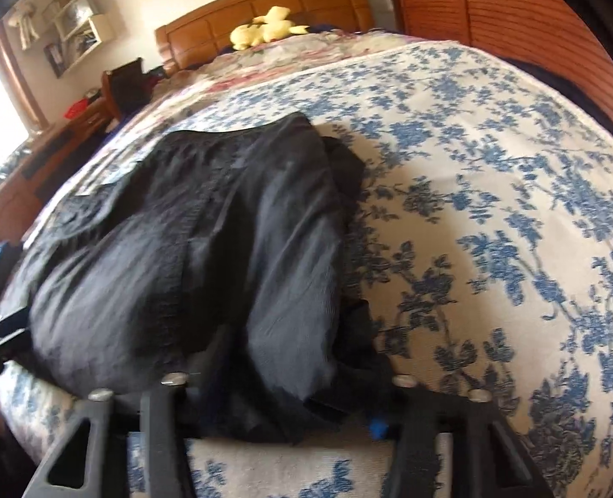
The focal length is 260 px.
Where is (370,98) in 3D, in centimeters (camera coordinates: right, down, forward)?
(10.2, -23.2, 34.9)

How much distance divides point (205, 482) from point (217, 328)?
7.8 centimetres

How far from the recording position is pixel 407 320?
12.0cm

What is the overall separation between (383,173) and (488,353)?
6.90 inches

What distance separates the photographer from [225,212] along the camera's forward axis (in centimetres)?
15.1

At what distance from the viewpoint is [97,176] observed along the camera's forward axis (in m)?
0.499

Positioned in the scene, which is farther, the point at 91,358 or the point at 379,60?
the point at 379,60

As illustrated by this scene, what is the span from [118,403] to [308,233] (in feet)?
0.341

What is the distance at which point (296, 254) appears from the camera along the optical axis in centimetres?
11.7

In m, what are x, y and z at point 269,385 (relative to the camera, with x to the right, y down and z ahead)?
(-0.013, 0.051, 0.090)

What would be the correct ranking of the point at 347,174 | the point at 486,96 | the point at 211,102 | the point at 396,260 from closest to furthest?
the point at 396,260
the point at 347,174
the point at 486,96
the point at 211,102

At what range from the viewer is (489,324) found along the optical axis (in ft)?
0.338

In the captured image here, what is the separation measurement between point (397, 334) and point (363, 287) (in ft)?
0.115

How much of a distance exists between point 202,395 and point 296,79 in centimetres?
63.9

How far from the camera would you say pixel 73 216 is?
0.279 meters

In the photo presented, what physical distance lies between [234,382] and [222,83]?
3.526 feet

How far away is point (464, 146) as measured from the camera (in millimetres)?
220

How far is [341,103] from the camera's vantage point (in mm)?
360

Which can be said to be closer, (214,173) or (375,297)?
(375,297)

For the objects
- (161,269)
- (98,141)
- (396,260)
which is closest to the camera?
(161,269)

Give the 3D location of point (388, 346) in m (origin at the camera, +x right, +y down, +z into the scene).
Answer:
(0.039, 0.045, 0.113)

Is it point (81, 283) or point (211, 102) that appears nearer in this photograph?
point (81, 283)

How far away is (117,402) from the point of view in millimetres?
56
